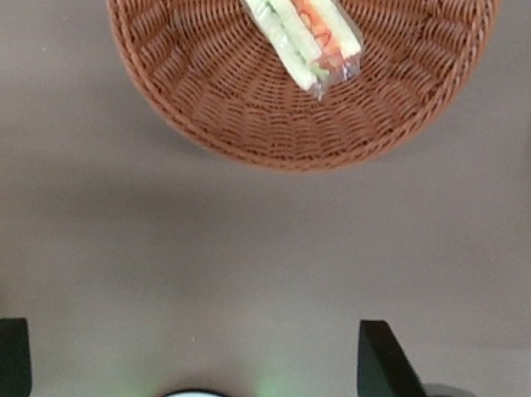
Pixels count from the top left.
Query: To point my fingers straight at the basket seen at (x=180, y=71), up or down in my image?
[A] up
[B] down
Result: A
Query: Estimate how much forward motion is left before the fingertips come level with the basket.
[A] 333 millimetres
[B] 526 millimetres
[C] 210 millimetres
[D] 133 millimetres
Result: A
Query: Lateral offset, tool tip to the basket?
[A] left by 37 millimetres
[B] right by 37 millimetres
Result: A
